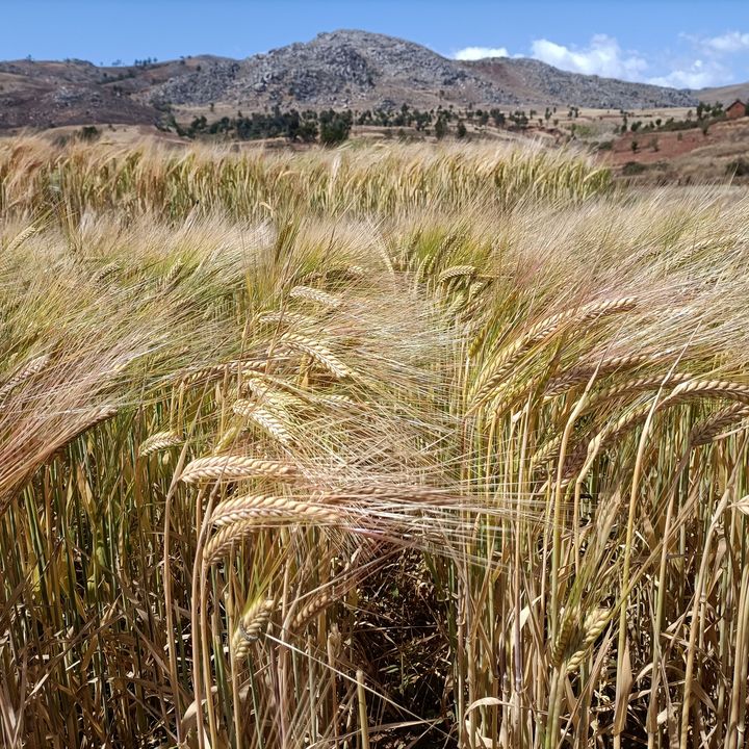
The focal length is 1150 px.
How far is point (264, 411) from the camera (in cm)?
66.9
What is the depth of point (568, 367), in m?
0.670
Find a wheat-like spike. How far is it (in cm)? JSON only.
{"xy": [540, 336], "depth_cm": 67.0}
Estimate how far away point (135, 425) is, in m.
0.681
